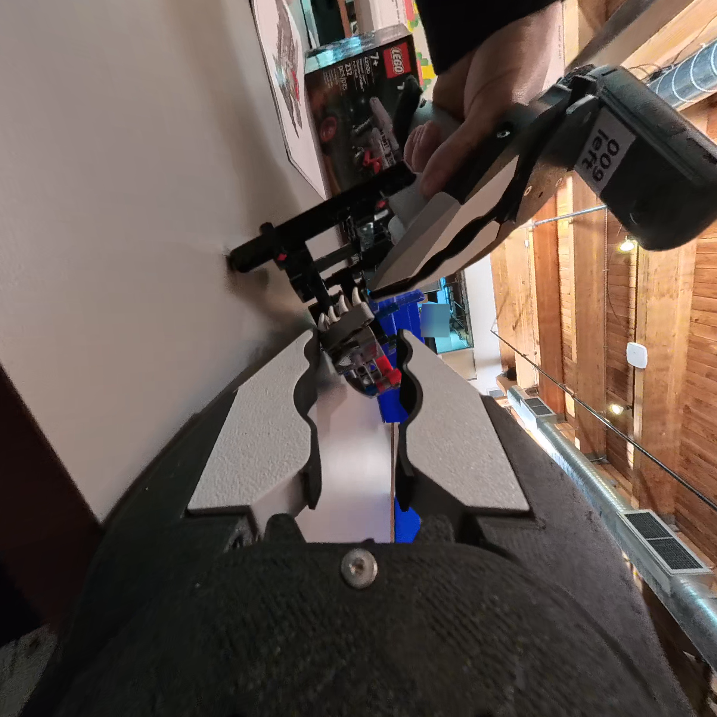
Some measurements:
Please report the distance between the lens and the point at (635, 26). 2220 millimeters
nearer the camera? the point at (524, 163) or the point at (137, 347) the point at (137, 347)
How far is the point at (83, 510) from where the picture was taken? 60 millimeters
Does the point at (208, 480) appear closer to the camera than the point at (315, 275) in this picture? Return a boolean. true
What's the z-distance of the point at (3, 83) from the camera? 60 millimeters
